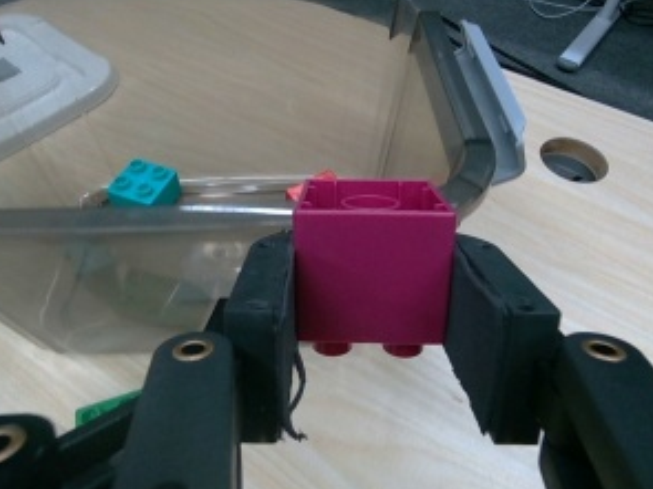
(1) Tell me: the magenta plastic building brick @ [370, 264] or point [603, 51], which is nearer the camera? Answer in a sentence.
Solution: The nearer one is the magenta plastic building brick @ [370, 264].
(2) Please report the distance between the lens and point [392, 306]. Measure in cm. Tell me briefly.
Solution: Estimated at 9.4 centimeters.
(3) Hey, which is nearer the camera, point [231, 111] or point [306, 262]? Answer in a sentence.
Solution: It's point [306, 262].
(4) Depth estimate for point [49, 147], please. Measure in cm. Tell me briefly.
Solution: Roughly 28.7 centimeters from the viewpoint.
